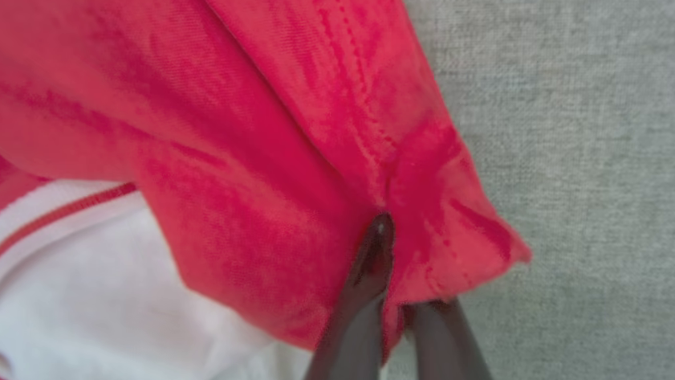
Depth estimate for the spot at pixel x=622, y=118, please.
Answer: ~82 mm
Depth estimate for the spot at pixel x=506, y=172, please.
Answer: ~91 mm
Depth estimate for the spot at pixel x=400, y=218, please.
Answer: ~86 mm
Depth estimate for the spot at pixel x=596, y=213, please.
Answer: ~90 mm
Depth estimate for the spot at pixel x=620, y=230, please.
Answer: ~89 mm
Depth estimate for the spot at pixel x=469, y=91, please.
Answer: ~87 mm
